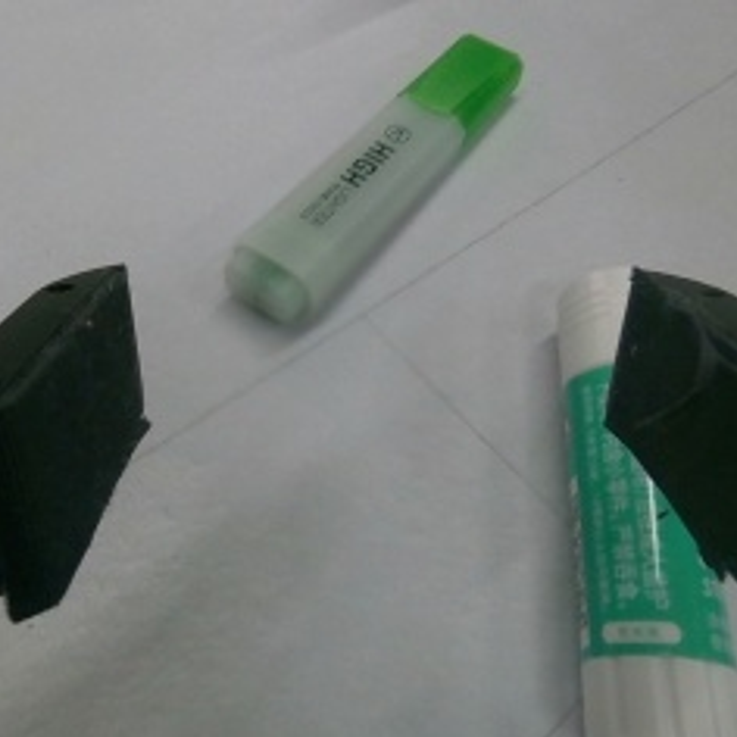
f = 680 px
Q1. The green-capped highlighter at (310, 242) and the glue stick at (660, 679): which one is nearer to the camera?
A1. I'd say the glue stick.

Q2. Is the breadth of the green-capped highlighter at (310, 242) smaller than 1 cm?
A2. no

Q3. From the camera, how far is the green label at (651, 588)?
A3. Around 4.5 in.

